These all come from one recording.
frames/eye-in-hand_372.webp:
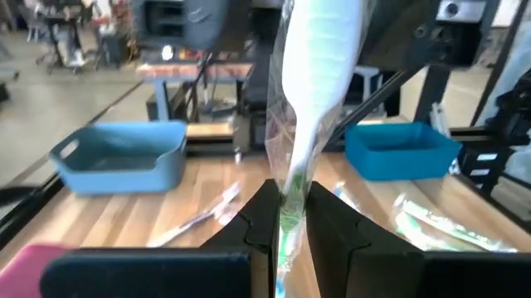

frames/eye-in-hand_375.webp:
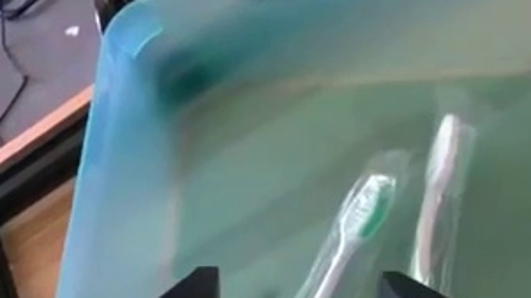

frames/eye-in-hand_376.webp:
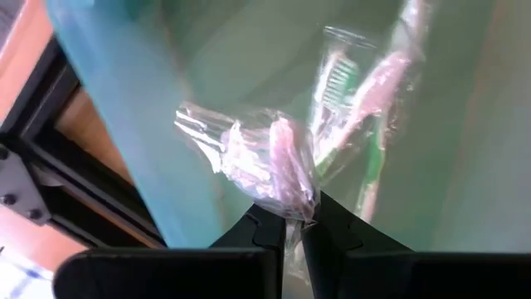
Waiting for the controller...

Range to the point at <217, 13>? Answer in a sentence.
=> That's 0.141 meters.
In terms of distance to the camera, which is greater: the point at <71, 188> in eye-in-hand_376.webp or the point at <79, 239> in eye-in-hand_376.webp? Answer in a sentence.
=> It would be the point at <79, 239> in eye-in-hand_376.webp.
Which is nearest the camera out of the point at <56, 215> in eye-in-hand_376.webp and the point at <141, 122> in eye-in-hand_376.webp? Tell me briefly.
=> The point at <141, 122> in eye-in-hand_376.webp, it seems.
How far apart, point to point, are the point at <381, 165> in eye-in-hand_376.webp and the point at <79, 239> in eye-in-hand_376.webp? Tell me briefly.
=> roughly 0.247 meters
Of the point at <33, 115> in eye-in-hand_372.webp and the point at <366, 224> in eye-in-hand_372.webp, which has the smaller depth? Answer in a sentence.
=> The point at <366, 224> in eye-in-hand_372.webp is nearer the lens.
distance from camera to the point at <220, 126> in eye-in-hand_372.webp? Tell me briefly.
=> About 0.700 meters from the camera.
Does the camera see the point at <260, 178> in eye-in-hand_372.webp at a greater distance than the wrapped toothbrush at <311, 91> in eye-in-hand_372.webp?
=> yes
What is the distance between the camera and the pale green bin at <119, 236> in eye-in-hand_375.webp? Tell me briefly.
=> About 0.253 meters from the camera.
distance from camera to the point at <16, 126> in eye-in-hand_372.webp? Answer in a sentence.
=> The camera is 2.933 meters from the point at <16, 126> in eye-in-hand_372.webp.
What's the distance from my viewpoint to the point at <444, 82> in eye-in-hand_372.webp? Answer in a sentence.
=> It's about 0.555 meters away.
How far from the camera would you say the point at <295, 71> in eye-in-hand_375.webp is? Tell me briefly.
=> 0.274 meters, roughly.
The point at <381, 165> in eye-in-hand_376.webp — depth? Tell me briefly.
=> Depth: 0.182 meters.
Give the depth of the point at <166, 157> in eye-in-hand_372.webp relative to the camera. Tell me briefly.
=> Somewhere near 0.435 meters.
